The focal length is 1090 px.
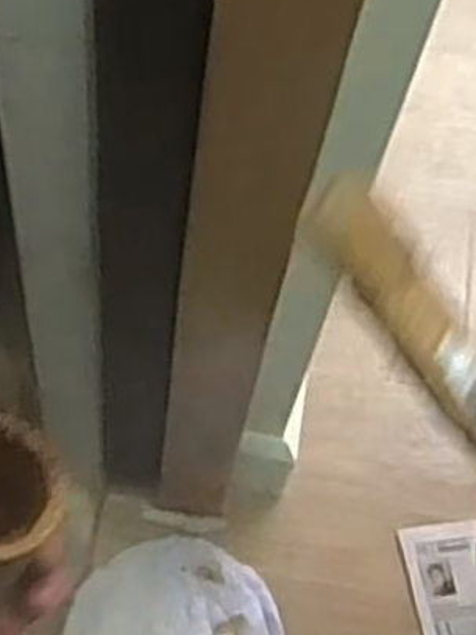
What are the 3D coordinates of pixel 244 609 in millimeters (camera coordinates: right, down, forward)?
(6, 254, 936)

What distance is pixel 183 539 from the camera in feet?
3.16

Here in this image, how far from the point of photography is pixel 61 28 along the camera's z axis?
0.50 metres

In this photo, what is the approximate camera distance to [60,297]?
2.342ft

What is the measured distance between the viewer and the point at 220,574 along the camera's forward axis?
948mm

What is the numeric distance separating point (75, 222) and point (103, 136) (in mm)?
91

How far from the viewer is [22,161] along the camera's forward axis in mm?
599

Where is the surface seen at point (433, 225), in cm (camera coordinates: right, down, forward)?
(19.8, -9.2, 115.7)

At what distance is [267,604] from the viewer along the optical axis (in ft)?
3.09

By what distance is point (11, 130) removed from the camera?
573 mm

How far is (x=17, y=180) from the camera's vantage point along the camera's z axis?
24.20 inches

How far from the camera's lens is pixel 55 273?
27.26 inches

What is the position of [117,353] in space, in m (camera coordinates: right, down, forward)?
(-0.084, 0.025, 0.761)
